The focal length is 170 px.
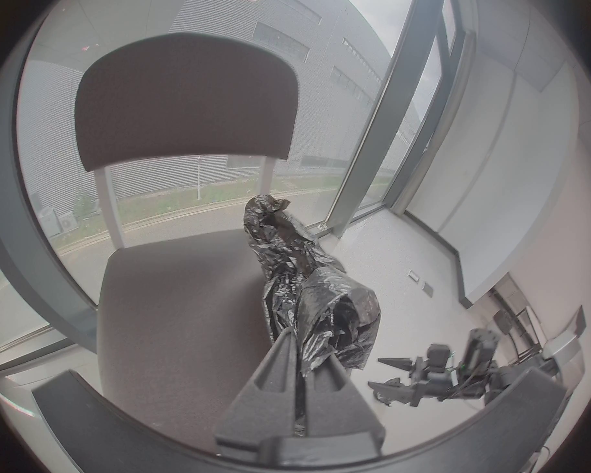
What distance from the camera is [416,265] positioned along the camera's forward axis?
139.7cm

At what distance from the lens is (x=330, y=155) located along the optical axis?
0.828 meters

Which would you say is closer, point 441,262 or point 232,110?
point 232,110

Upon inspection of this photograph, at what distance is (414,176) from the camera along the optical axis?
184.9 centimetres

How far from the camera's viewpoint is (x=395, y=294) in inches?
39.68

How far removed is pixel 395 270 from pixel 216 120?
1.444 m

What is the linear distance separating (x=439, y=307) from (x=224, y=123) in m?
1.682

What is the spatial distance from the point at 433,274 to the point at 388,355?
119.7 centimetres

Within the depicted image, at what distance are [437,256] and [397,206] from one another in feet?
2.870

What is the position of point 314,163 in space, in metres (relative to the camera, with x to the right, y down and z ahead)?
(0.093, -0.359, 0.789)

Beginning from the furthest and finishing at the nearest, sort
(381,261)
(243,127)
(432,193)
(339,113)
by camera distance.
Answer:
1. (432,193)
2. (381,261)
3. (339,113)
4. (243,127)

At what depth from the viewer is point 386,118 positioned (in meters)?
0.764

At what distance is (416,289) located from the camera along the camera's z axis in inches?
44.20

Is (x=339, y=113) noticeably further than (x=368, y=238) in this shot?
No

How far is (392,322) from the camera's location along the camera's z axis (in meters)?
0.819

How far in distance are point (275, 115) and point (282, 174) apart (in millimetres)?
425

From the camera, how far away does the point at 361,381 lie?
1.789ft

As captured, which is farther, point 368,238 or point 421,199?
point 421,199

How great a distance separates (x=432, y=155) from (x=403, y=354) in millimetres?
2223

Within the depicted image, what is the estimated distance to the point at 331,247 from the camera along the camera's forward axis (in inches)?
47.21

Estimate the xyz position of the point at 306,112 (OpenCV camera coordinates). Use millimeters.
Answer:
(42, -481, 566)

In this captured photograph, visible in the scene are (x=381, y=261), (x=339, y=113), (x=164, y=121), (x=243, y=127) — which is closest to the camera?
(x=164, y=121)

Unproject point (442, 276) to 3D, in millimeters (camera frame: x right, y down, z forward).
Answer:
(1576, 420, 1411)
